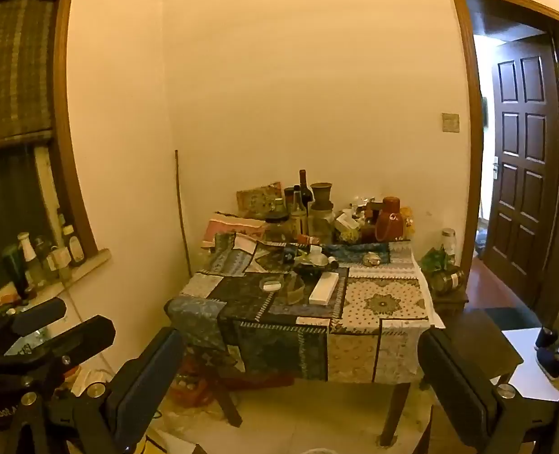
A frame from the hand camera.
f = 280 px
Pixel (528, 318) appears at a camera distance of 49.7in.
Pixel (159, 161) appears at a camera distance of 53.4in.
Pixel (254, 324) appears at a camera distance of 27.1in.
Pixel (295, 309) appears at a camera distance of 28.0in.
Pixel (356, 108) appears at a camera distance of 44.4in.
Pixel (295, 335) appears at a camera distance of 26.0in.
